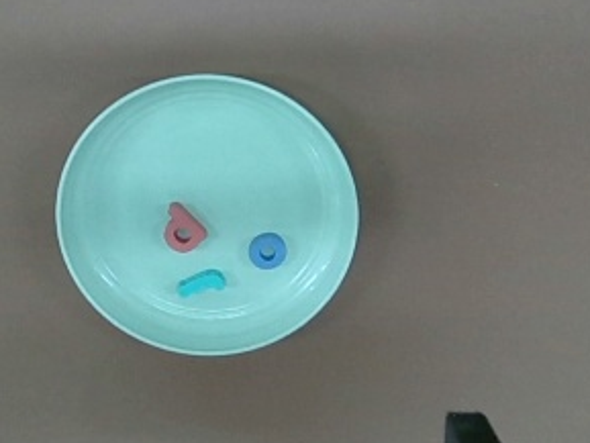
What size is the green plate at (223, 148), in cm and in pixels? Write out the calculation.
Actual size ≈ 19.7 cm
Edge pixels: (58, 215), (358, 215)
Size in pixels = 358 - 58 = 300 px
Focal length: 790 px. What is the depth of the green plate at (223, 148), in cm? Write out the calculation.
Depth = focal length · actual size / size in pixels = 790 · 19.7 / 300 = 51.9 cm
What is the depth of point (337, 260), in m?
0.533
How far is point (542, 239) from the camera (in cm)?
55.6
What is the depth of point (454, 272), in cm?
56.2
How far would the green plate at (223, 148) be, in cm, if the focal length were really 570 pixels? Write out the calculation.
Depth = focal length · actual size / size in pixels = 570 · 19.7 / 300 = 37.4 cm
